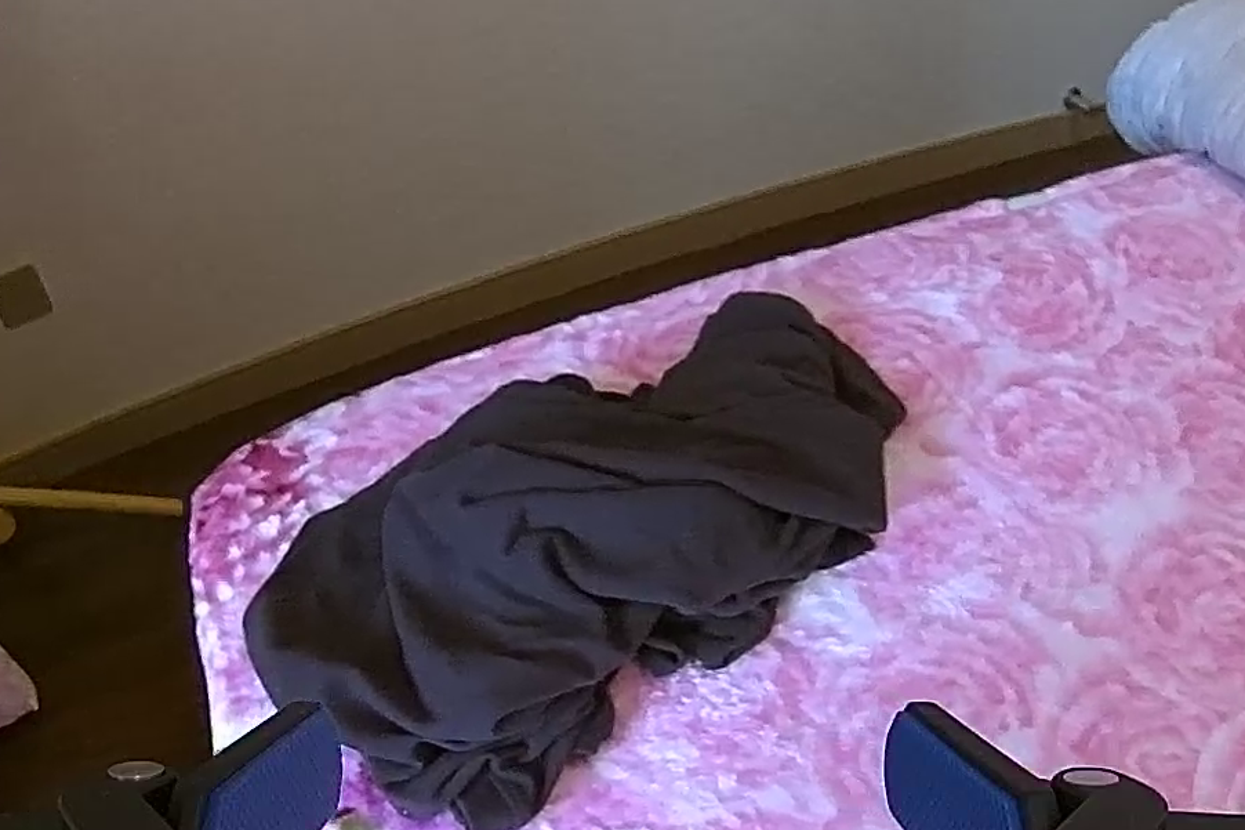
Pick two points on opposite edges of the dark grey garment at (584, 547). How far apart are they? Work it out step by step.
True span ≈ 18.5 cm
Edge pixels: (475, 406), (680, 672)
Span in pixels = √((680 - 475)² + (672 - 406)²) = 336 px
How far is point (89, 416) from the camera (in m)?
1.561
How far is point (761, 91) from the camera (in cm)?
157.6
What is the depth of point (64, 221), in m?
1.316
